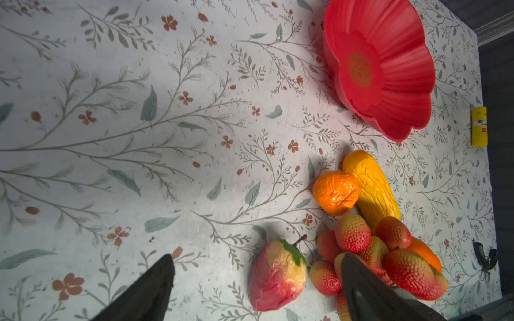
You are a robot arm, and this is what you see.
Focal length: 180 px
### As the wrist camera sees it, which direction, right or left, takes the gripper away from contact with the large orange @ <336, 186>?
left

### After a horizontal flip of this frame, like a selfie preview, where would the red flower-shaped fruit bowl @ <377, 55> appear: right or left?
left

